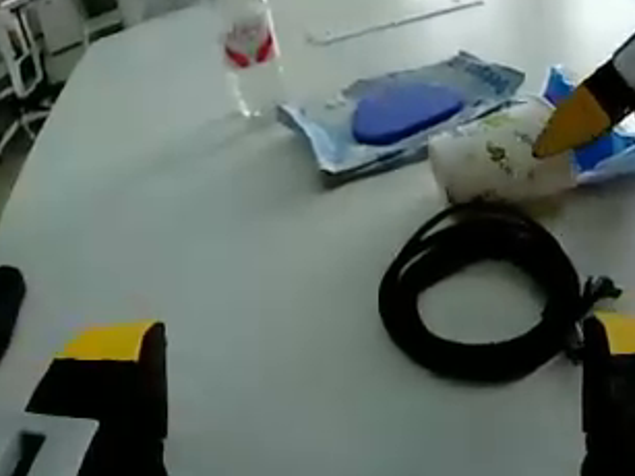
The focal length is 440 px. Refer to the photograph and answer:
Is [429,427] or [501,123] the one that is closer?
[429,427]

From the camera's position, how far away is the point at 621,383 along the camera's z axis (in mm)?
68

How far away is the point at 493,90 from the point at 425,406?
0.985 feet

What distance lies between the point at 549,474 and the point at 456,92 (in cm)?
33.4

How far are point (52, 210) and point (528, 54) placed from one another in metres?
0.554

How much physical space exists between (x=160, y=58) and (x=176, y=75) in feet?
0.414

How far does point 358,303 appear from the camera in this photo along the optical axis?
0.253 m

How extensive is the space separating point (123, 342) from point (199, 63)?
611 mm

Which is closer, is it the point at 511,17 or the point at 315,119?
the point at 315,119

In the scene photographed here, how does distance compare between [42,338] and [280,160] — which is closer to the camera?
[42,338]

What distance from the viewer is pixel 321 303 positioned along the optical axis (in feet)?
0.850

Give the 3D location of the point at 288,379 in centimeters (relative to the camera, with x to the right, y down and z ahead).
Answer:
(-1.7, 7.6, 22.6)

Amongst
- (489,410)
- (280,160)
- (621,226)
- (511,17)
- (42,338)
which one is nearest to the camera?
(489,410)

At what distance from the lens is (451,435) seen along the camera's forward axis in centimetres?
18.3

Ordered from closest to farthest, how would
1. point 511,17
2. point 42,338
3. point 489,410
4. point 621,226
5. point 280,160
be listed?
point 489,410 → point 621,226 → point 42,338 → point 280,160 → point 511,17

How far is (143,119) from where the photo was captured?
511mm

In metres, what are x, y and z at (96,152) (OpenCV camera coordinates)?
(-0.266, -0.087, 0.469)

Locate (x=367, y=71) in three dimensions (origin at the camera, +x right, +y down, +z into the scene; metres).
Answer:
(0.056, -0.190, 0.475)

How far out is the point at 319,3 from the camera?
0.750m

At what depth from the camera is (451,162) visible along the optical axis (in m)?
0.249

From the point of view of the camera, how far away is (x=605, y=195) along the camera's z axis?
0.257 meters

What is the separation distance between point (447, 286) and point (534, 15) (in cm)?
50.5

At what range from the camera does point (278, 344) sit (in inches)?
9.58
